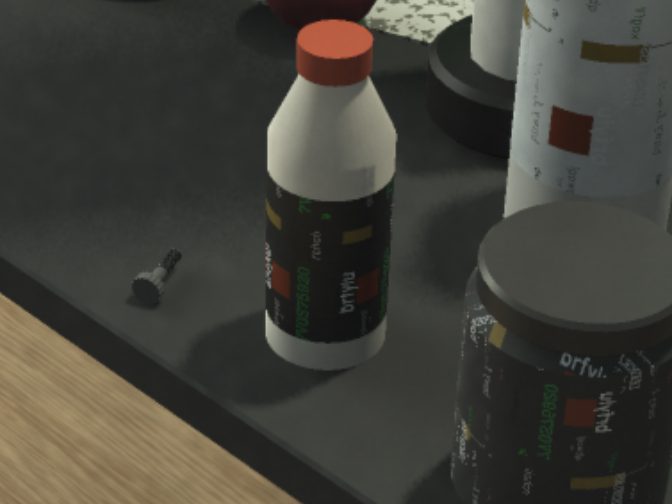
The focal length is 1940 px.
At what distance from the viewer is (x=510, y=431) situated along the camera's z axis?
720mm

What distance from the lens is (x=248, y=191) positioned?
939 mm

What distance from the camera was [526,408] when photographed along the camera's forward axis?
0.710 meters

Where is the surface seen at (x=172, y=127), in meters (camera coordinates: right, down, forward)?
(-0.083, -0.064, 0.983)

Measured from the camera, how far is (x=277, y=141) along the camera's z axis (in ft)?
2.565

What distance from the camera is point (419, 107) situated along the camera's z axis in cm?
100.4

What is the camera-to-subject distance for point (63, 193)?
934mm

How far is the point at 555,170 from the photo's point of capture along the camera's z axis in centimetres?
87.3

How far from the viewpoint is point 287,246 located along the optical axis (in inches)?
31.58

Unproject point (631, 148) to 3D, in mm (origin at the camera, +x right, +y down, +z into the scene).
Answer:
(130, -45, 860)

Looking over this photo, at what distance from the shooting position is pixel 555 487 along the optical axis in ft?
2.383

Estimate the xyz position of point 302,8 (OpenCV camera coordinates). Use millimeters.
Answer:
(-18, -129, 1020)
